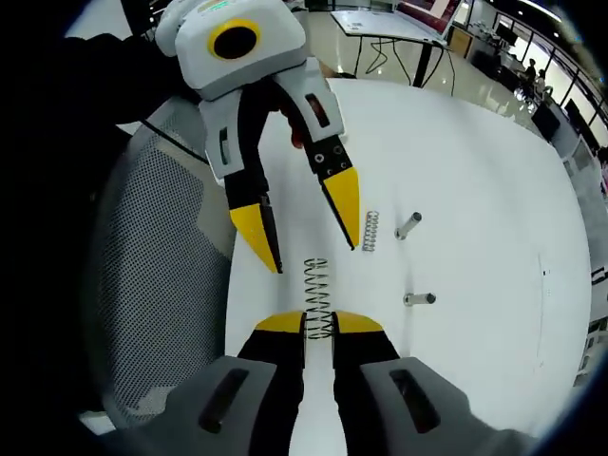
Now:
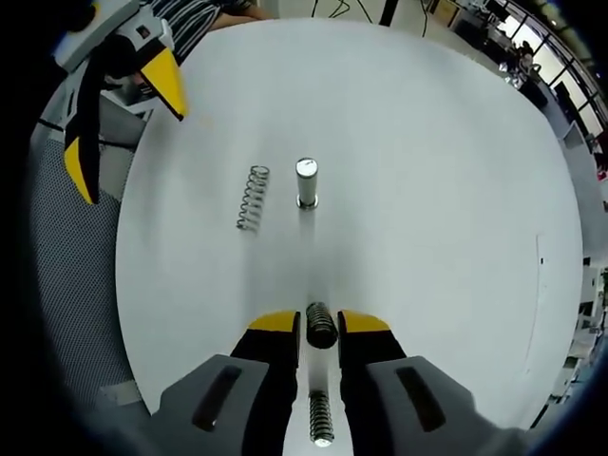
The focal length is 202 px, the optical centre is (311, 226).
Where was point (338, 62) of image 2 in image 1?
[403, 132]
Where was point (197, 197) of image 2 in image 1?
[326, 227]
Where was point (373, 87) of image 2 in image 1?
[428, 155]
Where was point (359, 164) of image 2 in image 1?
[426, 212]
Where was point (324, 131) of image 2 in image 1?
[404, 190]
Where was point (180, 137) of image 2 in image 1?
[299, 179]
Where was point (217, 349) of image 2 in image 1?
hidden
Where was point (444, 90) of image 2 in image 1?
[472, 151]
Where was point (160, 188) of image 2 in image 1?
[288, 217]
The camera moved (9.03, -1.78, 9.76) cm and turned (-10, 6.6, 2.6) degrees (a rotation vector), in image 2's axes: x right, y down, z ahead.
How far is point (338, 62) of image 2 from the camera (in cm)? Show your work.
Same point in image 1: (403, 132)
Lens distortion: too large to triangulate
Depth ≈ 19.9 cm
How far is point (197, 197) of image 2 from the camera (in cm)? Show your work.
Same point in image 1: (326, 227)
Lens distortion: too large to triangulate
Depth ≈ 15.7 cm
